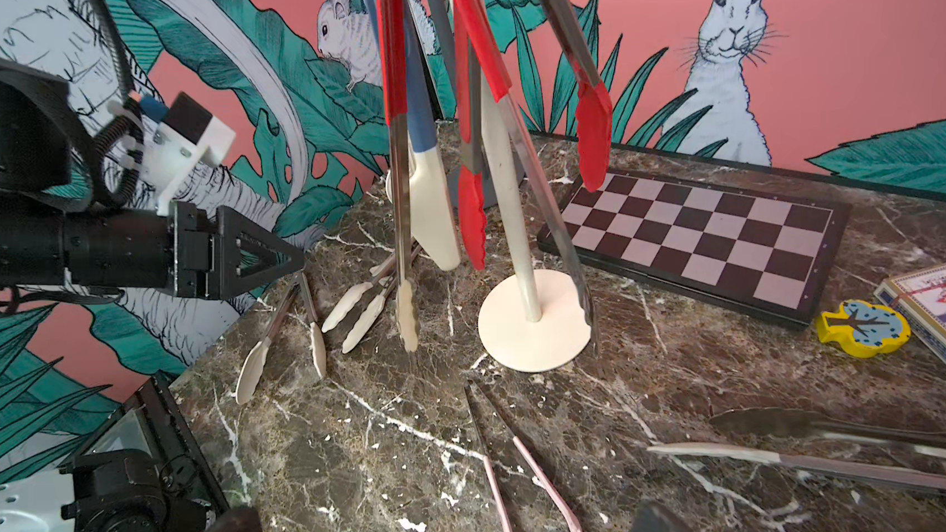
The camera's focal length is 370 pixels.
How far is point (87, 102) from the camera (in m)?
0.463
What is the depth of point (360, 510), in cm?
40.1
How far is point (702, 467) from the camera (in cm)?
32.6
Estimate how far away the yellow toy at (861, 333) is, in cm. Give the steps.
True size ≈ 5.0 cm
Edge pixels: (857, 356), (868, 303)
Size in the image = sqrt((868 - 857)^2 + (356 - 303)^2) = 54 px
Distance = focal length * true size / size in the image = 370 * 5.0 / 54 = 34.3 cm
